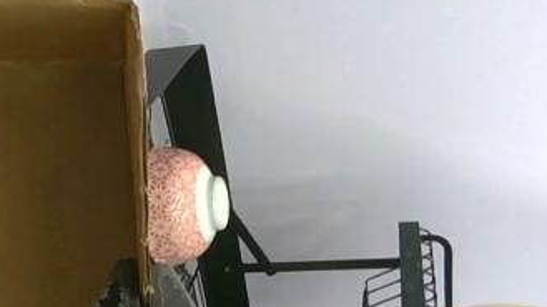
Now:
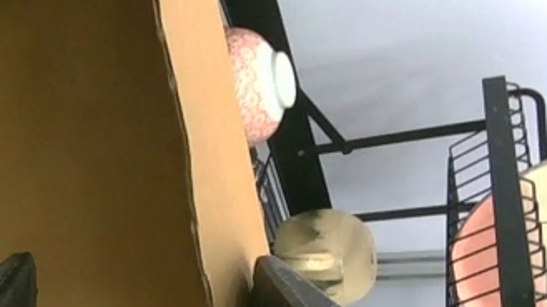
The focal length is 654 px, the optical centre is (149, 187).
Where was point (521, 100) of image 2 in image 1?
[431, 246]
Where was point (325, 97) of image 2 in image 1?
[254, 218]
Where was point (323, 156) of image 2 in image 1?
[248, 275]
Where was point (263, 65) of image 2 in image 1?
[201, 188]
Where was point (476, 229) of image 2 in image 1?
out of view
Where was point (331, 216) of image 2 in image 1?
out of view
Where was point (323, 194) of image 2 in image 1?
out of view
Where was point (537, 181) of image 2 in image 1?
out of view
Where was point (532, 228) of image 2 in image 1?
out of view
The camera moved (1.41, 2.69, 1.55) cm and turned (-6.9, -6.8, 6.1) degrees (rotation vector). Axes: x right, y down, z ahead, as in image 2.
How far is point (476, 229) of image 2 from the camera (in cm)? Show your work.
Match in image 1: out of view, so can't triangulate
Depth ~ 49.1 cm
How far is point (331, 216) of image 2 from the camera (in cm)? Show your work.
Match in image 1: out of view, so can't triangulate
Depth ~ 65.8 cm
